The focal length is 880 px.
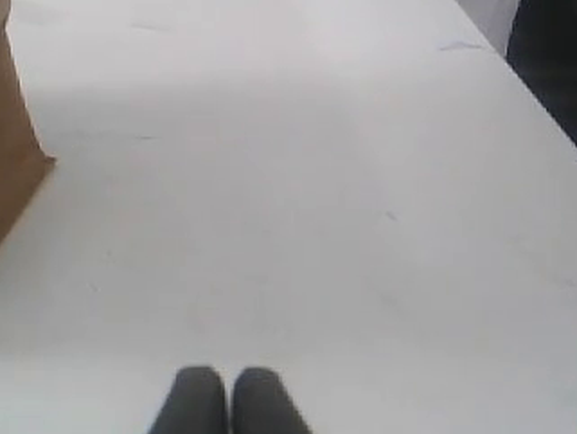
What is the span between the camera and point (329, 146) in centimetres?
49.9

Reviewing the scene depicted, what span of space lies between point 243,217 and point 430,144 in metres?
0.14

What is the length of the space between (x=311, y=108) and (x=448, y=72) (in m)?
0.12

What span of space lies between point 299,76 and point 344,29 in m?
0.09

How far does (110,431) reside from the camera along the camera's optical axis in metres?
0.32

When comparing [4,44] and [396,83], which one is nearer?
[4,44]

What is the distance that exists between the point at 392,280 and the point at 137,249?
0.12m

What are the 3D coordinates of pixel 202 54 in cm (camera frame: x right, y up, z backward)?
(-5.6, 10.4, -56.7)

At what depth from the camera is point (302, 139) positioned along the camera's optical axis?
1.644ft

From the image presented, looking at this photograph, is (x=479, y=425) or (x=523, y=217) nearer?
(x=479, y=425)

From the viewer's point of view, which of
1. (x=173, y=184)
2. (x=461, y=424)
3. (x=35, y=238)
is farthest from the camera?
(x=173, y=184)

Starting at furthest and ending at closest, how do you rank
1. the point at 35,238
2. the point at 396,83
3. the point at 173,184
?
the point at 396,83 > the point at 173,184 > the point at 35,238

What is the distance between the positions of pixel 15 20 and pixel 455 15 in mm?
324

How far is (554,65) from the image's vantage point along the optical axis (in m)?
1.97

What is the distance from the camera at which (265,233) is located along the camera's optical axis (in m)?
0.42

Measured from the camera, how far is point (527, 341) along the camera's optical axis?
39.2 cm

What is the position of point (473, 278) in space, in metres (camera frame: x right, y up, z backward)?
(0.086, -0.028, -0.422)

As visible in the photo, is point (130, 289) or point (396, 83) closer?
point (130, 289)

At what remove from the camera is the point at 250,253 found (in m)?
0.41

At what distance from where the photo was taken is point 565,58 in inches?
77.24

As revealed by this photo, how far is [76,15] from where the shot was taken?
0.59m

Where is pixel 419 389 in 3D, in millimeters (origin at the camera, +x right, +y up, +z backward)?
(51, -68, -357)

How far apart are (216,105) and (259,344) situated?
0.20 m
